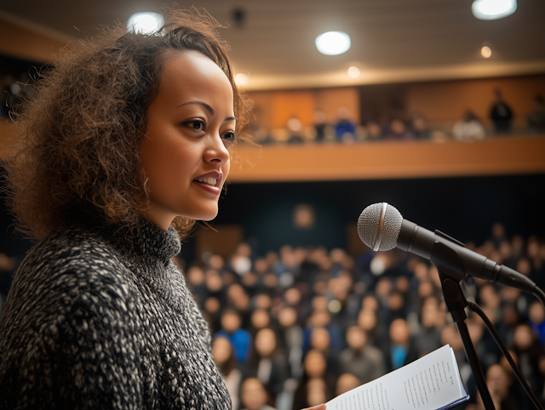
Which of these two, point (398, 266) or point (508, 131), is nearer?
point (398, 266)

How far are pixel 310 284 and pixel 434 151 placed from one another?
12.1 ft

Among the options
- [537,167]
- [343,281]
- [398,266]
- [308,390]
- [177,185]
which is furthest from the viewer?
[537,167]

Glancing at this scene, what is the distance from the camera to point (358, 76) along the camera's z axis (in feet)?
29.2

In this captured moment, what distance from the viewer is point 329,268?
5.94 meters

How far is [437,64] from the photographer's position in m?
8.48

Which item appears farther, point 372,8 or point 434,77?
point 434,77

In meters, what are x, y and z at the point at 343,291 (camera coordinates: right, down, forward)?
(0.74, 0.90, 4.64)

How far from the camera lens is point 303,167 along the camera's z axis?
7934 mm

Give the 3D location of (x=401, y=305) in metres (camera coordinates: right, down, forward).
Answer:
(1.28, 1.00, 4.42)

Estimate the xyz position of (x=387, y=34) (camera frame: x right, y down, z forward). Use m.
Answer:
(1.88, -2.80, 7.28)

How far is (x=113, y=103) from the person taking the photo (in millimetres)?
754

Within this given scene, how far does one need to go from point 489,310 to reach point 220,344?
8.29ft

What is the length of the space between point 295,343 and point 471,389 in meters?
1.50

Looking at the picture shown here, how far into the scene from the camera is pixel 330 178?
7926 mm

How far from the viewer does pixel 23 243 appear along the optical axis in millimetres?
6355

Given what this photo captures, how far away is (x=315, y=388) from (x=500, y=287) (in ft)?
8.70

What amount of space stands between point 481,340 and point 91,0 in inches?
250

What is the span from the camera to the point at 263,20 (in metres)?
6.80

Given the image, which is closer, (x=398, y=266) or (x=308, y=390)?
(x=308, y=390)

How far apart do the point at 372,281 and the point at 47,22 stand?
19.6 ft

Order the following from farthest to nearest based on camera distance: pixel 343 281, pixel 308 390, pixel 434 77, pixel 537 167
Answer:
pixel 434 77
pixel 537 167
pixel 343 281
pixel 308 390

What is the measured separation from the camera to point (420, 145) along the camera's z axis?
25.2ft
